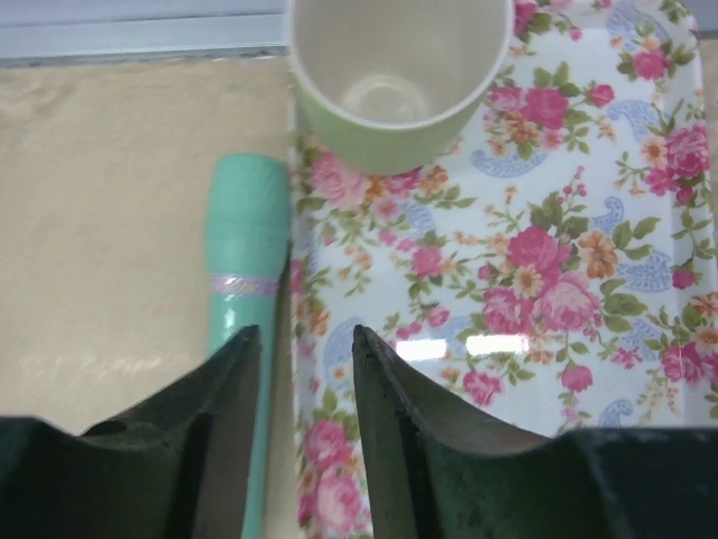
To put the mug where the floral tray near [518, 257] is, should it go right or left in the photo?
=> Right
If you start at the mug and move toward the floral tray near [518, 257] in the picture, do you go down or up?
=> Down
